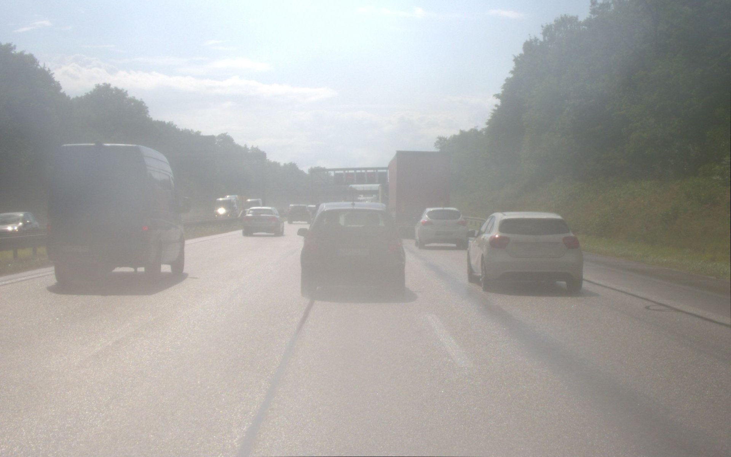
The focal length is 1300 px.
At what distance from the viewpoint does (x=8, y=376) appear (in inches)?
459

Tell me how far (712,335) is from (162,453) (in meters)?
9.22

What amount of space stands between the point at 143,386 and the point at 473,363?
3.30m

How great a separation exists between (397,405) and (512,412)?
89 centimetres

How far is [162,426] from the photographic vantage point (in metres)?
8.99

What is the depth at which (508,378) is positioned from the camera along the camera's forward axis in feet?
37.9

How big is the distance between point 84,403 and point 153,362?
84.9 inches

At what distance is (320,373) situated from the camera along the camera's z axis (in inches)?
464

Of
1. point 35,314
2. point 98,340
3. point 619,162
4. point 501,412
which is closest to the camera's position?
point 501,412

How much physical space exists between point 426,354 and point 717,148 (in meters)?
51.5

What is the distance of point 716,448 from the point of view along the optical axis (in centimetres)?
836

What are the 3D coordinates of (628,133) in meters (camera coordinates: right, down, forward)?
(16.04, -5.42, 79.02)

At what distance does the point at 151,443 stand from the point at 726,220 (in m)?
37.3

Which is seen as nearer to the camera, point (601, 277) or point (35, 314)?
point (35, 314)

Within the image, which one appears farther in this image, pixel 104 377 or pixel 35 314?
pixel 35 314

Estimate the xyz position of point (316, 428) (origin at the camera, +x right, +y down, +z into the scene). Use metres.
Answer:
(-0.32, 1.41, 9.04)

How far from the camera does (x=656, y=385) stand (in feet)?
36.9

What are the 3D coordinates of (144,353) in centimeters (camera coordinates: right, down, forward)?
(-225, 132, 1347)

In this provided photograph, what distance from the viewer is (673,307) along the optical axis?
64.6ft

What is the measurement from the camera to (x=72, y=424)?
29.5 feet

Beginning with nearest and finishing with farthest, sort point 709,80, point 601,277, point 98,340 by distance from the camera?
point 98,340 → point 601,277 → point 709,80

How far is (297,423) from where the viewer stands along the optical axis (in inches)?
362
